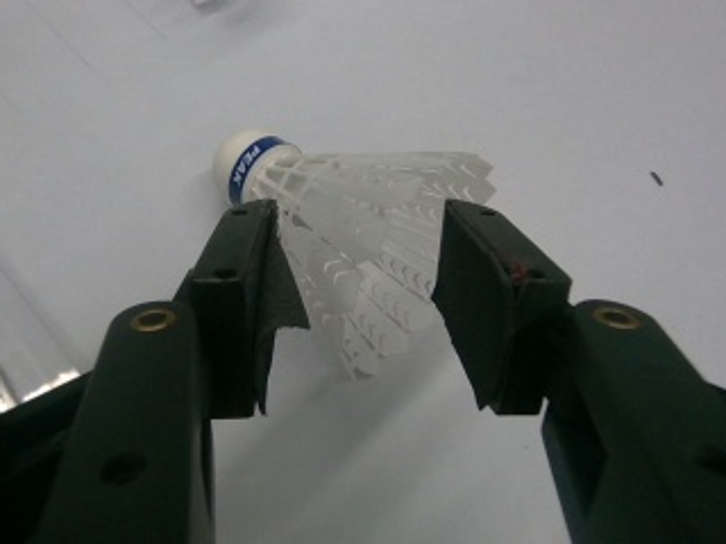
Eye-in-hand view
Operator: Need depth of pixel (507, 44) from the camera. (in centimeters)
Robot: 21.1 centimeters.
